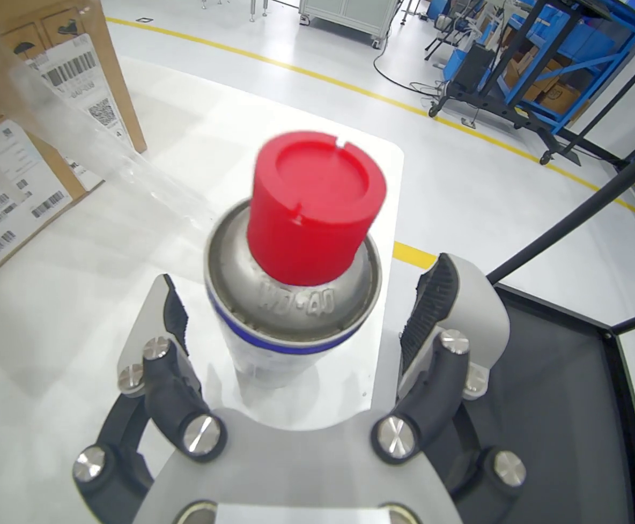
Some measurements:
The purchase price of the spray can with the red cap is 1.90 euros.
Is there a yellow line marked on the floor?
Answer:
Yes, a yellow line runs across the floor.
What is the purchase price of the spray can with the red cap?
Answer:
1.90 euros
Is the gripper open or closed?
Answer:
The gripper is open.
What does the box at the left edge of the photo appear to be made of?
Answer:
The box appears to be made of cardboard.
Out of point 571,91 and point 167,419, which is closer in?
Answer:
point 167,419
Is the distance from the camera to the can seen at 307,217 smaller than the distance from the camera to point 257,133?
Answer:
yes
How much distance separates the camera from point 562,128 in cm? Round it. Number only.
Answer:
241
